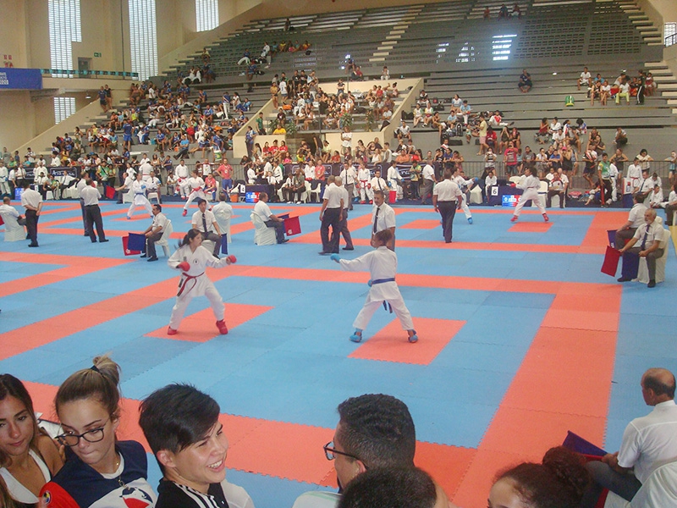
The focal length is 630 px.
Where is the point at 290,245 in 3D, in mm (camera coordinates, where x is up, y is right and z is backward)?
(237, -1273, -16828)

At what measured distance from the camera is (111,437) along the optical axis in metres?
3.20

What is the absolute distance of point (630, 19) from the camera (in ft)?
118

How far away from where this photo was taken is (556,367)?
7680 millimetres

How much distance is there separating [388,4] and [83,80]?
70.7 ft

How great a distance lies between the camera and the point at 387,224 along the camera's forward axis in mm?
13234

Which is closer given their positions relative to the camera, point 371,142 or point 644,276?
point 644,276

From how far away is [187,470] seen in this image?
2674mm

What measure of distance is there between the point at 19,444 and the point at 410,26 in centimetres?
4130

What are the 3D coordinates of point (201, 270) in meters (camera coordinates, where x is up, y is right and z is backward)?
(-0.24, -1.98, -9.14)

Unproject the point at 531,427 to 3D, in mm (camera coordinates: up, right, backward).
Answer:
(-1684, 1865, -6121)

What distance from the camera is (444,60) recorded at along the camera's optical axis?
36.9 metres

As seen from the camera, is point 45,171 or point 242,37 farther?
point 242,37

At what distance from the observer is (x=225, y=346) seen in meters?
8.81

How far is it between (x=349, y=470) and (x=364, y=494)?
0.95 metres

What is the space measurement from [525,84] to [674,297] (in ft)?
79.3

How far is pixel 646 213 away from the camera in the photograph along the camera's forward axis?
11469 millimetres

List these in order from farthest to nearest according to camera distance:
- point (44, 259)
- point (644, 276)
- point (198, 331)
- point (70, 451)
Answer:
point (44, 259) > point (644, 276) > point (198, 331) > point (70, 451)

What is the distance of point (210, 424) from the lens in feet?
8.96

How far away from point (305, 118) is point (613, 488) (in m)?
30.5

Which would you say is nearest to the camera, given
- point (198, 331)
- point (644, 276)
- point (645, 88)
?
point (198, 331)

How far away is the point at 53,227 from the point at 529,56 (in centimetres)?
2651

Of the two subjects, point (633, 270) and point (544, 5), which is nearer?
point (633, 270)
